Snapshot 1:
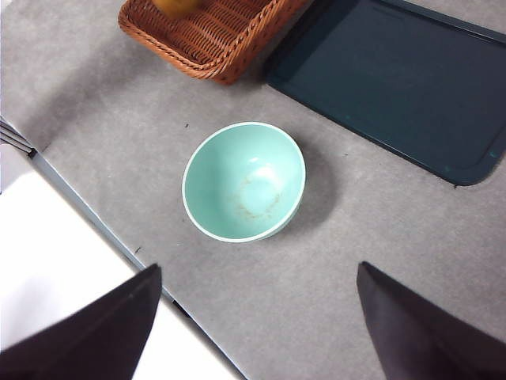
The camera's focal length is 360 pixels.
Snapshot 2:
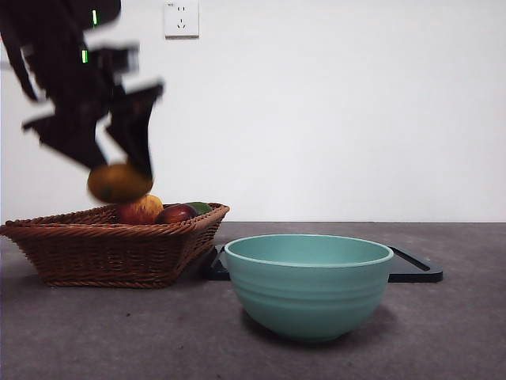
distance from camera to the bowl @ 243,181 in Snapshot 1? roughly 38.9 centimetres
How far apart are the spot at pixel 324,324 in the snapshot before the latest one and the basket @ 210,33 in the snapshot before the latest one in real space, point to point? roughly 38.5 centimetres
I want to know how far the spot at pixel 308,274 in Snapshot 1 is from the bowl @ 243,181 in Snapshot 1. roughly 12.1 centimetres
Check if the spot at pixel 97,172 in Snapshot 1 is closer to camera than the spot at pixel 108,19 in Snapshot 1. yes
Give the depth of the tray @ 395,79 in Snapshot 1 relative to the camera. roughly 38.1 centimetres
